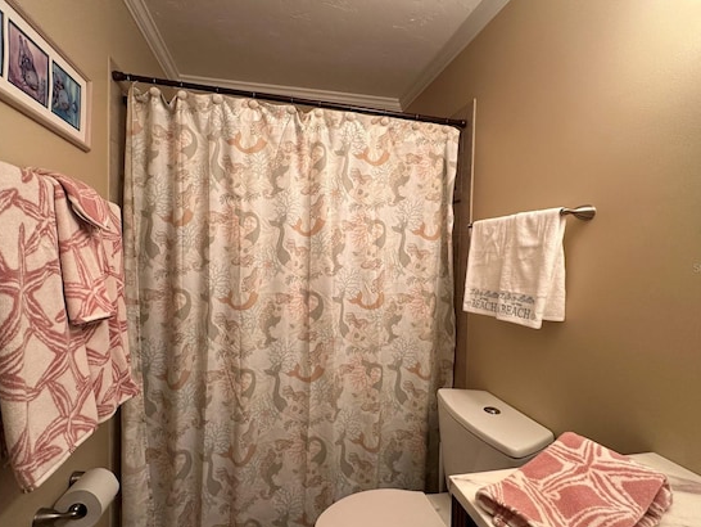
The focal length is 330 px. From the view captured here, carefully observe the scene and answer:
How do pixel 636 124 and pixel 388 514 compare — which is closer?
pixel 636 124

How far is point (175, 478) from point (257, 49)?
6.71ft

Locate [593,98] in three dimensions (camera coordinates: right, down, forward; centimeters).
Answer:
(72, -49, 102)

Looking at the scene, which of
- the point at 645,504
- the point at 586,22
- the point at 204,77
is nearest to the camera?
the point at 645,504

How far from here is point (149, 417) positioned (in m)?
1.27

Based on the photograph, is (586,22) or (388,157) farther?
(388,157)

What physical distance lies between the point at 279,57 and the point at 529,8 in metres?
1.17

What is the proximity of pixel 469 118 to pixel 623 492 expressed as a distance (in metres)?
1.48

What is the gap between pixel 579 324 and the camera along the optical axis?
1043 mm

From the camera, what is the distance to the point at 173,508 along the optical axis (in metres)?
1.28

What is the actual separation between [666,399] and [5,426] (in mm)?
1359

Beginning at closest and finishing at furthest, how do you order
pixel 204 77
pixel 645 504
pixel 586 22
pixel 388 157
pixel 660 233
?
pixel 645 504 → pixel 660 233 → pixel 586 22 → pixel 388 157 → pixel 204 77

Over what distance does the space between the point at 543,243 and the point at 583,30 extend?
662mm

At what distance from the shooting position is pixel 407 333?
1558mm

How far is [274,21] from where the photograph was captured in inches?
58.7

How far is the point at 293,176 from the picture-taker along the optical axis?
1.39 meters

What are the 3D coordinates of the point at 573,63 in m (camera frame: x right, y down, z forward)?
(0.70, -0.63, 1.09)

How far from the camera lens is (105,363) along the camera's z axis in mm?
791

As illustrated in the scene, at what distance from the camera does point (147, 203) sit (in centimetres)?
124

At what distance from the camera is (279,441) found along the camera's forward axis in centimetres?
139

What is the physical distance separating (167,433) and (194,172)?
108 cm

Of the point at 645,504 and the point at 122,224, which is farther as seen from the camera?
the point at 122,224

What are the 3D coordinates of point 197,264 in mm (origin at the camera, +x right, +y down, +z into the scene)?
(-628, 3, 1287)
